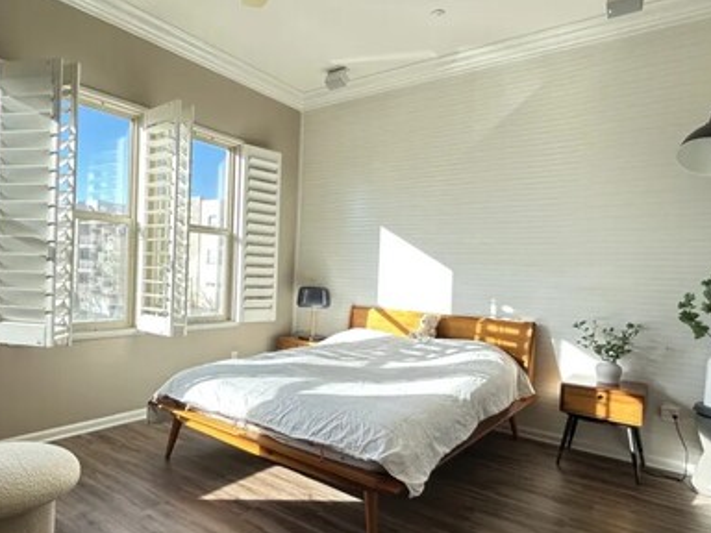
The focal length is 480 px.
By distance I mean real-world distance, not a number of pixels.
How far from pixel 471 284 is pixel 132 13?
136 inches

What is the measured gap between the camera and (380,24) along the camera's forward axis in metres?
3.74

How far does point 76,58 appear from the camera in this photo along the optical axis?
3.16 m

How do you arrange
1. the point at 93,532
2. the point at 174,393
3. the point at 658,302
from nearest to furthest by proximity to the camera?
the point at 93,532
the point at 174,393
the point at 658,302

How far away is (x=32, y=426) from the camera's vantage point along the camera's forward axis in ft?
9.57

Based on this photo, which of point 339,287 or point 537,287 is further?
point 339,287

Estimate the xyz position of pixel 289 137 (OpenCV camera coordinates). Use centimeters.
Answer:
(-75, -140, 517)

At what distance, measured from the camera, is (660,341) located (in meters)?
3.58

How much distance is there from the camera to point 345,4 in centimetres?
344

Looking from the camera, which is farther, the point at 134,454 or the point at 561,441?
the point at 561,441

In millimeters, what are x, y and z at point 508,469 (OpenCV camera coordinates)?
(979, 1352, 3308)

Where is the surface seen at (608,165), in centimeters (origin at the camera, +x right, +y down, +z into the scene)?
(178, -72, 380)

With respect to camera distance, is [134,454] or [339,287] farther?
[339,287]

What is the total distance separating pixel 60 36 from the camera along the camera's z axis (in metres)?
3.05

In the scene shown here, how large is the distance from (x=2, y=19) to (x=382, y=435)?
11.0 ft

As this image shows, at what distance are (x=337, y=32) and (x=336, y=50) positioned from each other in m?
0.33

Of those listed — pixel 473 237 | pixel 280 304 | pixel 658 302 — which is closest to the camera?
pixel 658 302

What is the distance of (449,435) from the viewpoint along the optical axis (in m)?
2.46

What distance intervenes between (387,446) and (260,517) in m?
0.84

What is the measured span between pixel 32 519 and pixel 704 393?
3.80 m

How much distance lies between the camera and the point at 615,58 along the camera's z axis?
3817 mm

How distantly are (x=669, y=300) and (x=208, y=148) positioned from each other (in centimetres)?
384

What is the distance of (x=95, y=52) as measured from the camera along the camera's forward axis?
10.7 feet
